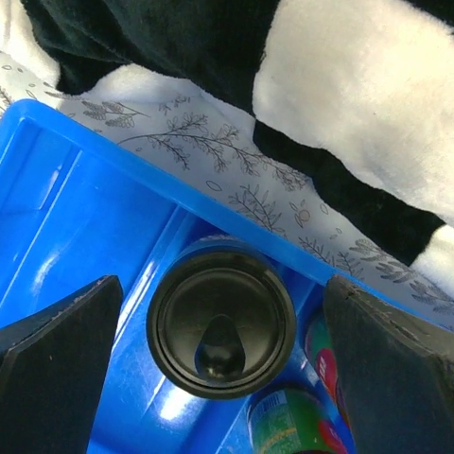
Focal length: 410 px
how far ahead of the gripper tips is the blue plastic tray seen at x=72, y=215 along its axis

Around 0.102 m

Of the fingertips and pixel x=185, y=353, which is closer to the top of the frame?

The fingertips

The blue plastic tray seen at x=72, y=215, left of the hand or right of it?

Left

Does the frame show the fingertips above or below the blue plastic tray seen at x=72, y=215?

Below

